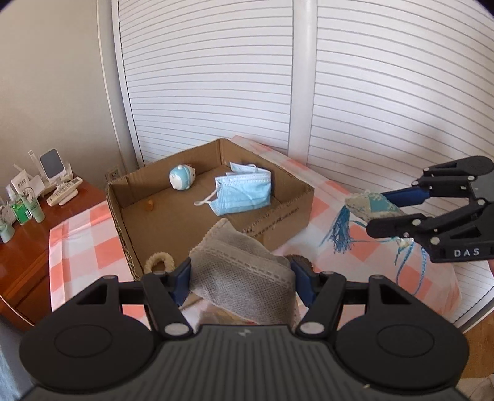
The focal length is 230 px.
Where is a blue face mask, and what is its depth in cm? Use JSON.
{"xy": [244, 193], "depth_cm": 35.9}
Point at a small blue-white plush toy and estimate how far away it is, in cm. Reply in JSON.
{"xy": [182, 177], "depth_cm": 40.2}
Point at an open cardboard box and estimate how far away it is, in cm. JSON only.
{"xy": [279, 213], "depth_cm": 27.8}
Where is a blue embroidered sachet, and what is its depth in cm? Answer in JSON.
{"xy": [374, 205], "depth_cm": 18.1}
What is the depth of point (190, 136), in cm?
75.6
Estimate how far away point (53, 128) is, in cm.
61.1
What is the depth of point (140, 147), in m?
0.95
